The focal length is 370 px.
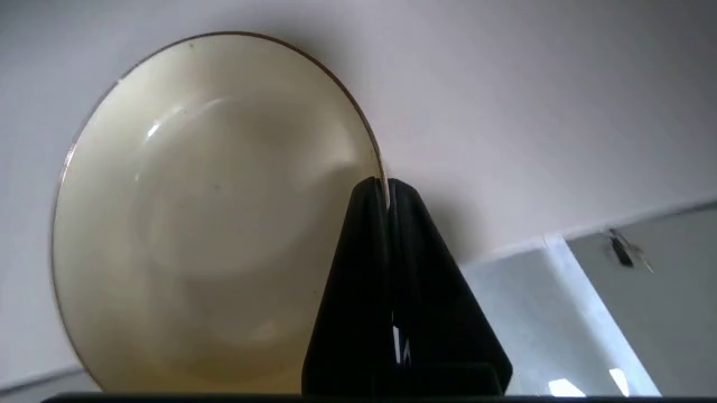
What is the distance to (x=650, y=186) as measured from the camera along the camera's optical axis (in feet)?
0.45

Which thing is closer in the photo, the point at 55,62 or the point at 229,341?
the point at 229,341

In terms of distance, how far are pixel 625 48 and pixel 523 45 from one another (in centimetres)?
3.8

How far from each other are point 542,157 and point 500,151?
17 millimetres

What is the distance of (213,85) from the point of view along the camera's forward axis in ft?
0.52

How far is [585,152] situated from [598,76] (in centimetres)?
3.2

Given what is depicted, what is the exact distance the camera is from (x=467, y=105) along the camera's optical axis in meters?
0.16

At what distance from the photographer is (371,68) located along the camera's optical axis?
0.17m

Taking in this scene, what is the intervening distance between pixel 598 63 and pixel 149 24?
0.777 feet

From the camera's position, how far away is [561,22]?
0.15m

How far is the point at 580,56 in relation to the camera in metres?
0.15

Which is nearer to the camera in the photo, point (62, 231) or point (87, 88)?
point (62, 231)

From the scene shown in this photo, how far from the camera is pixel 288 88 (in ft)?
0.49

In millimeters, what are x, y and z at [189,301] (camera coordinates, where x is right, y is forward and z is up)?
(-76, 163, -45)

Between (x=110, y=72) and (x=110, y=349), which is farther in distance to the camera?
(x=110, y=72)

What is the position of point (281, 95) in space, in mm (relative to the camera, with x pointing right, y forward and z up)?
(-32, 153, 45)

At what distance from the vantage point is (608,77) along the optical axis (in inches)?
5.75

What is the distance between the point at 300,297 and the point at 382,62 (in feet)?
0.37

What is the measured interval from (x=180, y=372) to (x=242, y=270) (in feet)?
0.16

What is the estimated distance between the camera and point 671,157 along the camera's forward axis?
0.14 m

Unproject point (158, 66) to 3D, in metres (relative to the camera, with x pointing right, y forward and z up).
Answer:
(-0.084, 0.152, 0.057)
